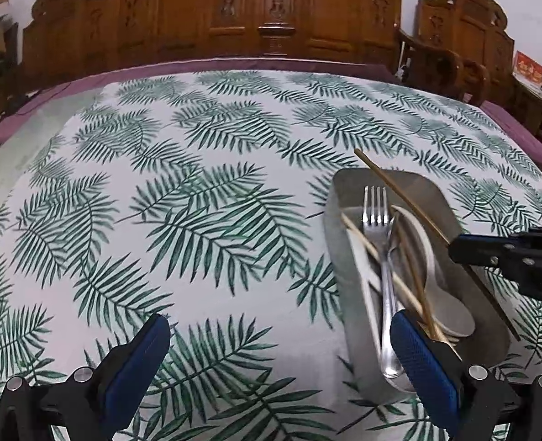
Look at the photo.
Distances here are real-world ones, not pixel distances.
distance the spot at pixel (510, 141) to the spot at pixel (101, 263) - 89.7 centimetres
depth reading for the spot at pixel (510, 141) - 52.7 centimetres
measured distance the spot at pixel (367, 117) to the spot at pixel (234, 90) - 27.3 centimetres
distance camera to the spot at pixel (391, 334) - 10.8 centimetres
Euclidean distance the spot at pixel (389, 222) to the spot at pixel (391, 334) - 17.6 centimetres
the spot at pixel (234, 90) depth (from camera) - 53.7 centimetres
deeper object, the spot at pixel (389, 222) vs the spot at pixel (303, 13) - the spot at pixel (303, 13)
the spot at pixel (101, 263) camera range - 24.3 centimetres
